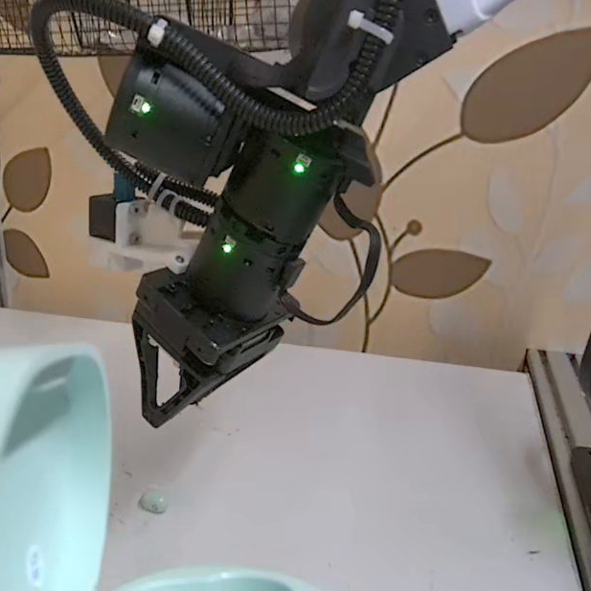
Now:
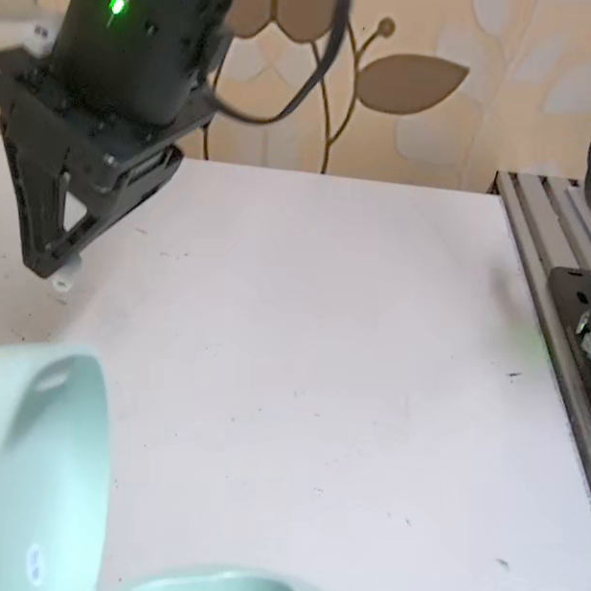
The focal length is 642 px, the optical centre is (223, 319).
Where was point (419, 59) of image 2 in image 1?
[445, 253]
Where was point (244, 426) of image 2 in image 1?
hidden
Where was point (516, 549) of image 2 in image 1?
out of view
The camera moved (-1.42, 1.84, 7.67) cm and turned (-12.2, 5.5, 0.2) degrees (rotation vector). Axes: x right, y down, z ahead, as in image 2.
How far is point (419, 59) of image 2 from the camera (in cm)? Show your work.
Same point in image 1: (445, 253)
Lens distortion: small, but non-square pixels can throw off triangulation
Depth ≈ 65.3 cm
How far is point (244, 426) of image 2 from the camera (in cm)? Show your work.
Same point in image 1: hidden, so can't triangulate
Depth ≈ 36.2 cm
